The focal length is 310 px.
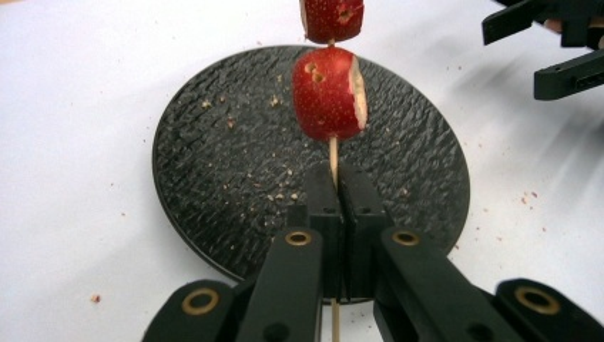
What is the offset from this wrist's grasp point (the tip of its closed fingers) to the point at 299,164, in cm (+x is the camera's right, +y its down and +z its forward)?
(-1.1, -1.1, 9.7)

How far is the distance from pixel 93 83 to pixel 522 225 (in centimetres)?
33.7

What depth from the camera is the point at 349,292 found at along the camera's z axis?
8.0 cm

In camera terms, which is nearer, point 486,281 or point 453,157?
point 486,281

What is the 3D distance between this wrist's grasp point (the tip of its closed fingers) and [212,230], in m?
0.082

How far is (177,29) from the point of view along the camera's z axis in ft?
0.952

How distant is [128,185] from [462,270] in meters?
0.216

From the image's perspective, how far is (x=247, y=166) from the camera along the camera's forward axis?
0.201 m

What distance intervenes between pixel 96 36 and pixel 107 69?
0.048 meters

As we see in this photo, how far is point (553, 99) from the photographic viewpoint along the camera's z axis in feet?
0.662

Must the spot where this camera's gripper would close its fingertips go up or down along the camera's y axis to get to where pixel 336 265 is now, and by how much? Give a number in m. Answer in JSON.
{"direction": "down", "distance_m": 0.018}

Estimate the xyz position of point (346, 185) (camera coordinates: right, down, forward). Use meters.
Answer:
(0.014, 0.005, 0.091)

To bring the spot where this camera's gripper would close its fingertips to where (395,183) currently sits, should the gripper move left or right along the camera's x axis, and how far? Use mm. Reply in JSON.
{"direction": "right", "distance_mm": 54}

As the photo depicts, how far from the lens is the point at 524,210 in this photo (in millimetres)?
226

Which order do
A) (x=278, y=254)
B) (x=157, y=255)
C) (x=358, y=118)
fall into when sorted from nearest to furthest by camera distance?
(x=278, y=254), (x=358, y=118), (x=157, y=255)

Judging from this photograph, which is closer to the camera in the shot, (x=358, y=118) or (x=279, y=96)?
(x=358, y=118)

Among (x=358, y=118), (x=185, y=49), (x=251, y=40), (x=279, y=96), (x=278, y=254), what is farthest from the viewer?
(x=251, y=40)

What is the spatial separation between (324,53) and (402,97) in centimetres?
17.9

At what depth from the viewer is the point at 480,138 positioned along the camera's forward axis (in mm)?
264

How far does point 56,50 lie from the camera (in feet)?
0.827

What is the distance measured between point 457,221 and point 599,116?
0.250 metres

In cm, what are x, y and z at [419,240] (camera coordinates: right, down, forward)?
(2.7, 1.6, 7.0)

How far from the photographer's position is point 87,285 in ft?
0.520

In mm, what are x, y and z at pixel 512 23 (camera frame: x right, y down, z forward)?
(190, -132, 274)

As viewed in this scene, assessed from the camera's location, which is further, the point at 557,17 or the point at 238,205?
the point at 557,17

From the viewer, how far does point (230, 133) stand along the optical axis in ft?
0.700
